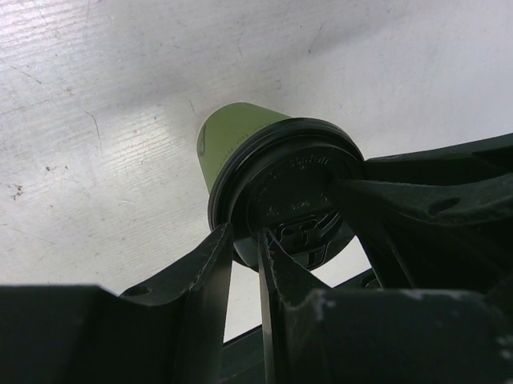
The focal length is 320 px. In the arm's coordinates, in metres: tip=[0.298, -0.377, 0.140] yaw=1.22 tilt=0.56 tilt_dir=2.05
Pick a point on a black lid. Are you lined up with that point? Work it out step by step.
Black lid: pixel (271, 184)
Where the gripper would land: (240, 225)
Error right in the image: about 0.015 m
Error up in the image: about 0.019 m
Image right, in the arm's axes = (cos(yaw), sin(yaw)) = (cos(1.22), sin(1.22)) = (0.344, 0.939)
Image up, in the arm's axes = (-sin(yaw), cos(yaw)) = (-0.939, 0.344)
Move = error right * image right + error up * image up = 0.015 * (0.344, 0.939) + 0.019 * (-0.939, 0.344) = (-0.013, 0.021) m
Goal = tip + move = (0.298, -0.377) + (-0.013, 0.021) = (0.285, -0.356) m
Distance to move = sqrt((-0.013)^2 + 0.021^2) = 0.025 m
Lined up (within 0.02 m)? 0.025 >= 0.02, so no
